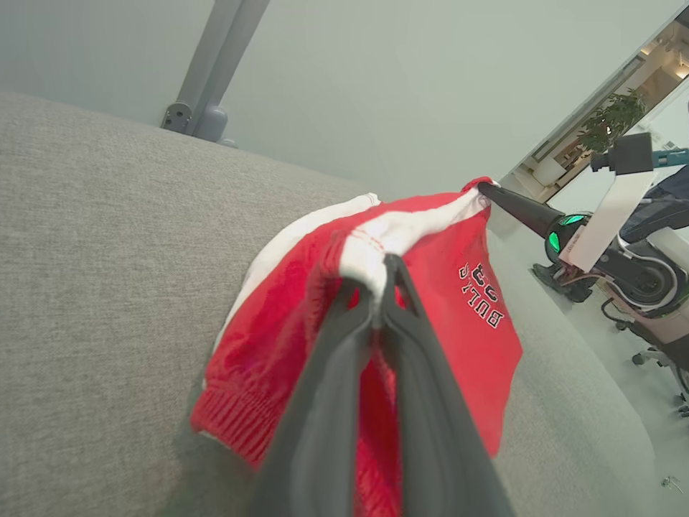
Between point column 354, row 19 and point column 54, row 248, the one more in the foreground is point column 54, row 248.
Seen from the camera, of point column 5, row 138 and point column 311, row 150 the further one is point column 311, row 150.
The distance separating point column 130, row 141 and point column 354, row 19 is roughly 18.8 in.
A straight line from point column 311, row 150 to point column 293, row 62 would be 7.7 in long.
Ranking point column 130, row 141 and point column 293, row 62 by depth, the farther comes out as point column 293, row 62.
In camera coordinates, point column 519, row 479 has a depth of 9.5 in.
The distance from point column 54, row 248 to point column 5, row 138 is 3.2 in.
